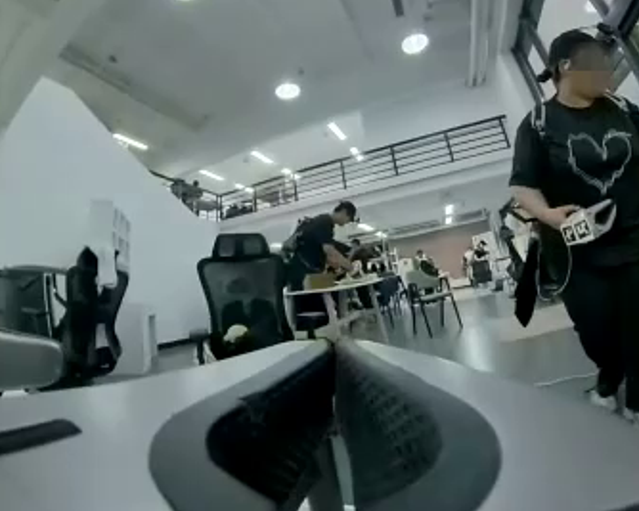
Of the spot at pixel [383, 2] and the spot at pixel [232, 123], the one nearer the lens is the spot at pixel [383, 2].
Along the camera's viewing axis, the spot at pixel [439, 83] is 19 ft out.
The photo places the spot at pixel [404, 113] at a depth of 21 ft.
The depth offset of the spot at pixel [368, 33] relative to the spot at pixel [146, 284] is 3 ft.
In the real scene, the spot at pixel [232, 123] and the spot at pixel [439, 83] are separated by 19 ft, point to point.
